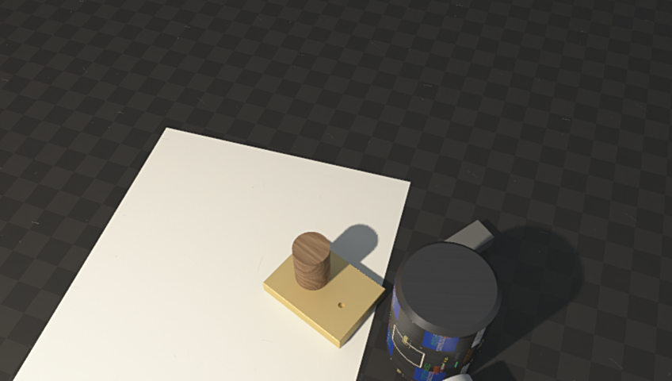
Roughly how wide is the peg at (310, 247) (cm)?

3.1 cm

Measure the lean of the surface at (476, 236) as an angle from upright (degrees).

90°

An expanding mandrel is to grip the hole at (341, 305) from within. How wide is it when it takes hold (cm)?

0.5 cm

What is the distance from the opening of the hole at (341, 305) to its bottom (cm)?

0.4 cm

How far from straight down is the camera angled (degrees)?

36°

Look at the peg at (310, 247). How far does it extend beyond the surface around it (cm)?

4.5 cm

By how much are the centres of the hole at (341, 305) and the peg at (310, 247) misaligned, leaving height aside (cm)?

3.8 cm

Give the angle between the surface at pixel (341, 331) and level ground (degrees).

1°

